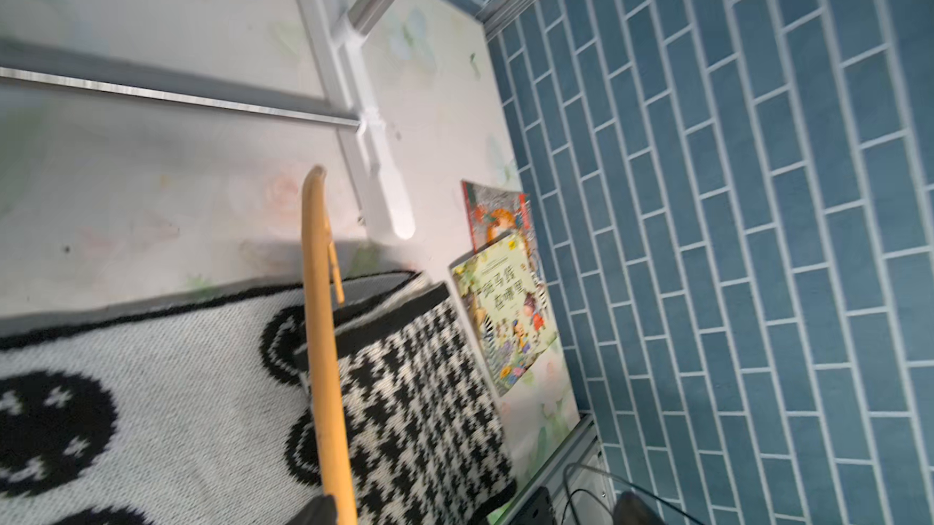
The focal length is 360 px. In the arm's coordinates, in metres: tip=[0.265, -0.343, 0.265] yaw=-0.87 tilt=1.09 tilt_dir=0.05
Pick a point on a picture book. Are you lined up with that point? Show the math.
Picture book: at (504, 296)
Going straight down, the gripper lands at: (213, 451)
Gap right in the image ≈ 0.336 m
Gap up in the image ≈ 0.181 m
Image right, in the arm's axes = (cos(yaw), sin(yaw)) = (cos(-0.87), sin(-0.87)) = (0.645, -0.764)
Image up, in the arm's axes = (-sin(yaw), cos(yaw)) = (0.764, 0.645)
Move = gap right × image right + gap up × image up = 0.336 × (0.645, -0.764) + 0.181 × (0.764, 0.645) = (0.355, -0.140) m
Goal = tip + move = (0.265, -0.343) + (0.355, -0.140) = (0.620, -0.483) m
Length of the move = √(0.355² + (-0.140)²) = 0.382 m
Lined up (within 0.02 m)? 0.382 ≥ 0.02, so no
